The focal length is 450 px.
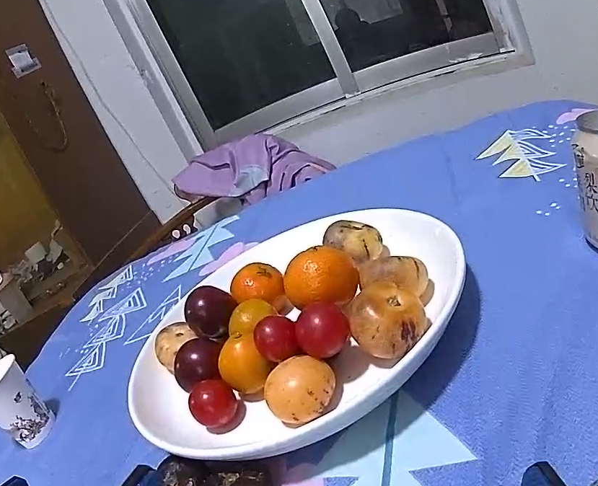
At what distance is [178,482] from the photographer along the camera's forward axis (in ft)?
0.71

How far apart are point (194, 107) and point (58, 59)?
1.800ft

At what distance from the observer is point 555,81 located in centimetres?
116.5

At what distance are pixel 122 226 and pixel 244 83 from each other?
25.20 inches

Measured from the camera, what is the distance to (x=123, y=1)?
1343 millimetres

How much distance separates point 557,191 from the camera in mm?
343

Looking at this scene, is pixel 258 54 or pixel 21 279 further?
pixel 21 279

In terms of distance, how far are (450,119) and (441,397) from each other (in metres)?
1.25

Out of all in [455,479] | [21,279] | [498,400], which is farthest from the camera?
[21,279]

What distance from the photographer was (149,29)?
4.660ft

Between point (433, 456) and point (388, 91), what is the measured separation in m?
1.30

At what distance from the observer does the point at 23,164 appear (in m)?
1.11

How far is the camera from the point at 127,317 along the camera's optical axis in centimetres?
53.6

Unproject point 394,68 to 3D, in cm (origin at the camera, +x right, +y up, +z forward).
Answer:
(29.3, 58.7, 136.3)

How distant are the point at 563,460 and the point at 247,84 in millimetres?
1546

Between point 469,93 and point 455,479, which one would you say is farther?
point 469,93

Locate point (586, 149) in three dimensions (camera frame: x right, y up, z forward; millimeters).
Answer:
(172, 67, 229)

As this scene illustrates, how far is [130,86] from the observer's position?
140.1 cm

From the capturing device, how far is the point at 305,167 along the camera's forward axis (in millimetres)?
1046

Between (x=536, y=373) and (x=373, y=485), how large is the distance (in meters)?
0.10

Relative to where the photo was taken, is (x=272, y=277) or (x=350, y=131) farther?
(x=350, y=131)

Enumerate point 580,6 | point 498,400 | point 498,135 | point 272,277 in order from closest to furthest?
point 498,400, point 272,277, point 498,135, point 580,6

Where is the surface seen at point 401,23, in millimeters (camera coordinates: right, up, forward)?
(305, 737, 1307)
